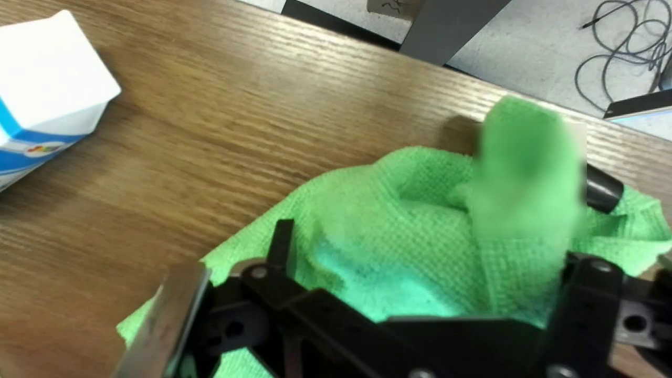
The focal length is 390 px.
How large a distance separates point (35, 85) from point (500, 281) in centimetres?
19.4

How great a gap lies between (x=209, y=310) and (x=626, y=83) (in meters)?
1.109

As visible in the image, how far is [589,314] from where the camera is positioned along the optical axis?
0.287 feet

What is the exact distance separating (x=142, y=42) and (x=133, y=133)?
4.5cm

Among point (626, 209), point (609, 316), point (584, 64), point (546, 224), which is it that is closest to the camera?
point (609, 316)

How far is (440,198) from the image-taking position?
0.163 metres

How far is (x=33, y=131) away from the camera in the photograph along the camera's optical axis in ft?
0.511

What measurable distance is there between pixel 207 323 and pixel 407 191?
0.092 metres

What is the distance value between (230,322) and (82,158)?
0.139 m

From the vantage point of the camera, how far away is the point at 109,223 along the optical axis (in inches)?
7.64

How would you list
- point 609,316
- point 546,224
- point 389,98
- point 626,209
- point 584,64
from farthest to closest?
point 584,64
point 389,98
point 626,209
point 546,224
point 609,316

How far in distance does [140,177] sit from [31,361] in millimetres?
113

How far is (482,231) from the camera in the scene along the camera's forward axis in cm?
13.6

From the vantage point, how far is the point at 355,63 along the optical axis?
0.613 ft

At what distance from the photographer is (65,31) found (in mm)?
167

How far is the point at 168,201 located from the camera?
0.633 ft

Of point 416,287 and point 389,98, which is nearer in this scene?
point 416,287

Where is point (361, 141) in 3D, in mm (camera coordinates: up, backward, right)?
(24, -190, 11)

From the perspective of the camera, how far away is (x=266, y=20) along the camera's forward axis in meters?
0.187

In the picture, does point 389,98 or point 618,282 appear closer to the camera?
point 618,282

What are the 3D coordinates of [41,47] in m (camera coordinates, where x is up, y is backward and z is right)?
(0.060, -0.161, -0.124)

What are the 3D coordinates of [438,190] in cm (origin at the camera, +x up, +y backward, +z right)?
(0.0, -16.3, 4.2)

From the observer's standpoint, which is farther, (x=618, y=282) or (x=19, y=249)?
(x=19, y=249)
